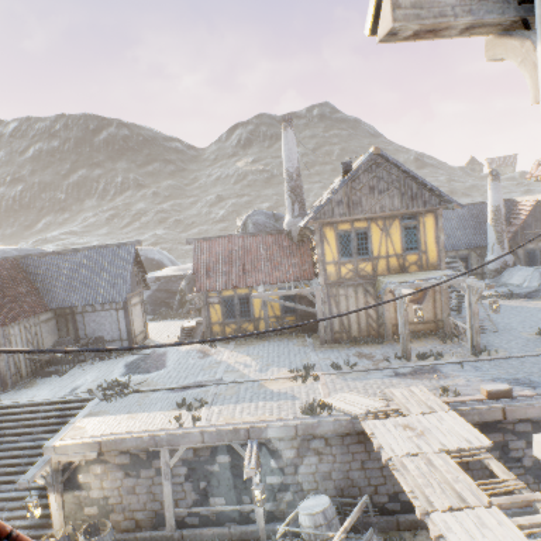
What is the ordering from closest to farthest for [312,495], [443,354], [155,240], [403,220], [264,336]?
[312,495] < [443,354] < [403,220] < [264,336] < [155,240]

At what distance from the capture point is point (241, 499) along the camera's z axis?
13.6 metres

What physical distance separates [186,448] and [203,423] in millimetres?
906

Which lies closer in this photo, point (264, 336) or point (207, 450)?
point (207, 450)

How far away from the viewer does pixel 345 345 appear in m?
21.6

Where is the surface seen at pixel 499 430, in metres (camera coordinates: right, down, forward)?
(6.68, 4.72, 13.55)

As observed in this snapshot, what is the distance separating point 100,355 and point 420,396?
17.5m

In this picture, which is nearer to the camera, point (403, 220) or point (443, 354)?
point (443, 354)

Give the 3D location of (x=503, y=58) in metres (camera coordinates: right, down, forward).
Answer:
(1.49, -1.36, 3.00)

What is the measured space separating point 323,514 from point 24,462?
11.2m

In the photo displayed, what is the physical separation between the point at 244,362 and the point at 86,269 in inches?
447

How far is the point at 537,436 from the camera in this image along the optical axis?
4134mm

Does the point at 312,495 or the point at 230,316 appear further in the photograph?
the point at 230,316

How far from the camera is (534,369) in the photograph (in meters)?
16.1

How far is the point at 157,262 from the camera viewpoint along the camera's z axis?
47407 mm

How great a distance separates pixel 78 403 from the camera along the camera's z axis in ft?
57.8

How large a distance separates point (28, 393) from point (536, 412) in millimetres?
19067

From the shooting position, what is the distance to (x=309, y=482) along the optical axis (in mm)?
13565

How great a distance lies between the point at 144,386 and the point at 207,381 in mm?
2680

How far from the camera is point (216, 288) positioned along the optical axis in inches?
969

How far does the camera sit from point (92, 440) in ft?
44.6

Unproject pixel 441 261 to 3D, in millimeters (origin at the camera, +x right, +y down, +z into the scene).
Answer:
(7977, -396, 21683)

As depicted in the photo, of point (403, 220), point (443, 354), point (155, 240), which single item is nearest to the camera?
point (443, 354)
